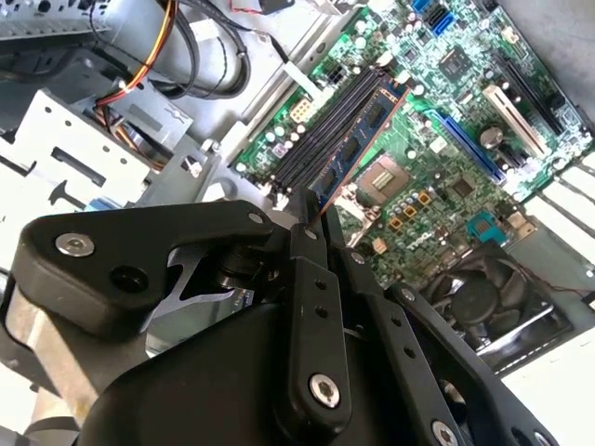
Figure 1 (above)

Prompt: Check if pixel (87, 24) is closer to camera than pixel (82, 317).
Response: No.

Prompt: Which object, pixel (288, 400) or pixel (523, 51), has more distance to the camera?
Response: Pixel (523, 51).

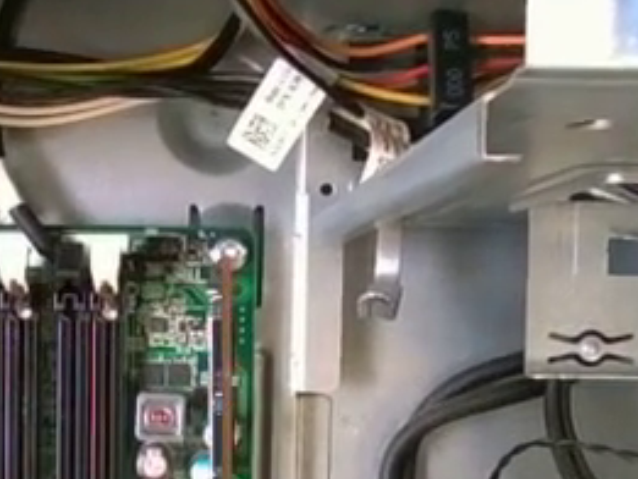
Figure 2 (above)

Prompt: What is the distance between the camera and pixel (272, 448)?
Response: ~24.3 cm.

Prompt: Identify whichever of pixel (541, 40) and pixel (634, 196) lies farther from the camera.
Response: Pixel (634, 196).

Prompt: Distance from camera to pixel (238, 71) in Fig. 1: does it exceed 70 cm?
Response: No.

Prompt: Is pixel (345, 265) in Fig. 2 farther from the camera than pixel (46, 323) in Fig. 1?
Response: Yes.

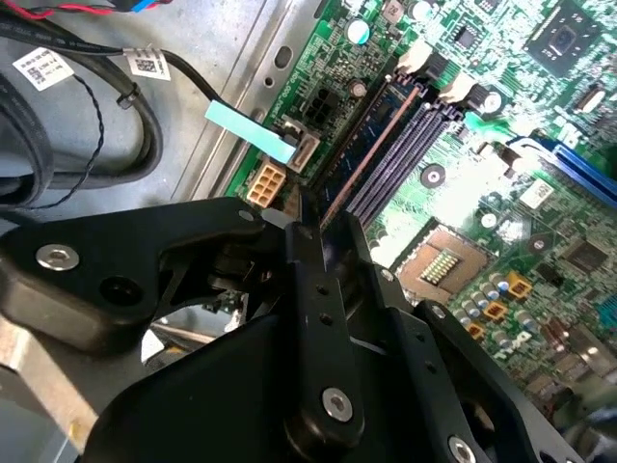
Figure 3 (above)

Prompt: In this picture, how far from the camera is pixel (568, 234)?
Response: ~20.0 cm.

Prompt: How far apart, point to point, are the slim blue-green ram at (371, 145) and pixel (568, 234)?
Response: ~13.6 cm.

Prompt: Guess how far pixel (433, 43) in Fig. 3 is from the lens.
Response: ~15.1 cm.

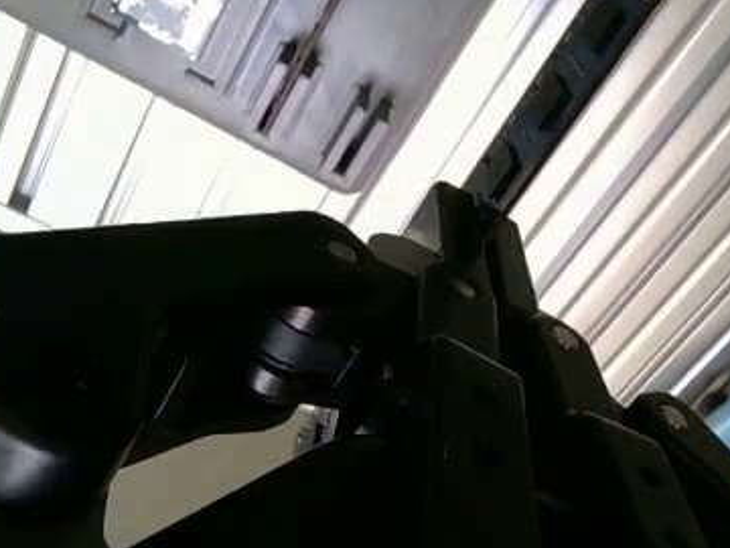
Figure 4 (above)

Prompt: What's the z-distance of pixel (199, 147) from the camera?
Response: ~36.6 cm.

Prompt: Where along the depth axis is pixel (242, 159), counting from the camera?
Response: ~36.8 cm.

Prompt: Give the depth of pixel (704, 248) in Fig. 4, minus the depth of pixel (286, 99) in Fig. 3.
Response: 21.5 cm.

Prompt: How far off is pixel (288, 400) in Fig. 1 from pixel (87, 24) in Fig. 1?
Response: ~30.2 cm.

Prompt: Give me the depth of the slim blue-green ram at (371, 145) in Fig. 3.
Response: ~13.5 cm.

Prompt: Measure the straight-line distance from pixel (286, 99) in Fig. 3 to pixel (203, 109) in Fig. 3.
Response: ~4.2 cm.

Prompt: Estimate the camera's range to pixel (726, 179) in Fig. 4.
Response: ~35.7 cm.

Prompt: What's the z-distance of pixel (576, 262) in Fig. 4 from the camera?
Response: ~38.3 cm.

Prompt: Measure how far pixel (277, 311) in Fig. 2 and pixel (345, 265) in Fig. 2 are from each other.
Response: ~2.1 cm.

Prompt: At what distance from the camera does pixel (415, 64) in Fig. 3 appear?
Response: ~13.9 cm.

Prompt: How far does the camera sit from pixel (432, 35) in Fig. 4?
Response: ~32.9 cm.

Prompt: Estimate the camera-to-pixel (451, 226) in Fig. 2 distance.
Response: ~24.7 cm.

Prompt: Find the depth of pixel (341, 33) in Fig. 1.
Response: ~29.4 cm.

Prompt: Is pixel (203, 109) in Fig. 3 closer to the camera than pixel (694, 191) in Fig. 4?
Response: Yes.

